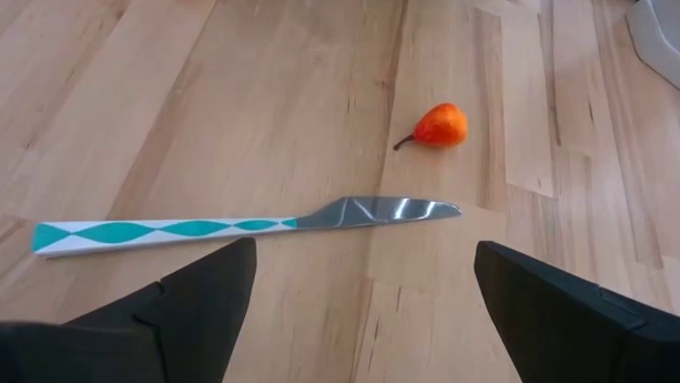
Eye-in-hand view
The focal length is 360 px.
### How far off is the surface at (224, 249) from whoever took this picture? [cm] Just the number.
9.5

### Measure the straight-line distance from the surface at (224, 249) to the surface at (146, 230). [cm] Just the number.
10.0

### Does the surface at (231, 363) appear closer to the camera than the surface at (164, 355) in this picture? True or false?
false

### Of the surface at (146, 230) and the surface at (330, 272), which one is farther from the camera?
surface at (330, 272)

